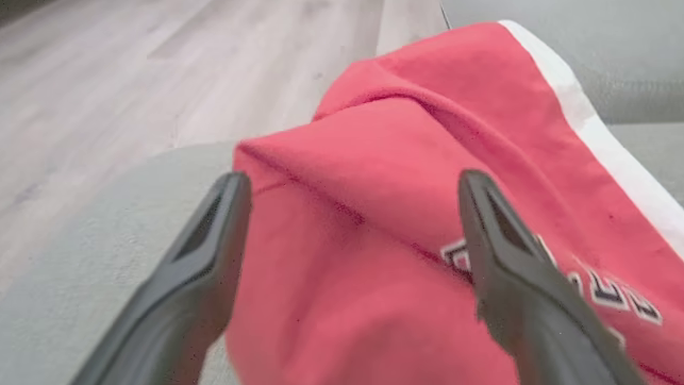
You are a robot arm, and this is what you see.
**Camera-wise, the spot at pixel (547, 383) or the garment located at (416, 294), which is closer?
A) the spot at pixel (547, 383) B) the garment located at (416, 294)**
A)

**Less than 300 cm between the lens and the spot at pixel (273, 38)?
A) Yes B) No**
A)

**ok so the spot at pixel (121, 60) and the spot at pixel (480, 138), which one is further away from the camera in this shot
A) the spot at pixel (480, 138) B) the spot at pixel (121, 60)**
B)

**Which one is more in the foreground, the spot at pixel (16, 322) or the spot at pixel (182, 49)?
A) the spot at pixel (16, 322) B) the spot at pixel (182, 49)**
A)

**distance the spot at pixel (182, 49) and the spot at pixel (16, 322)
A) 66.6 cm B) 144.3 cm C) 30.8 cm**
B)

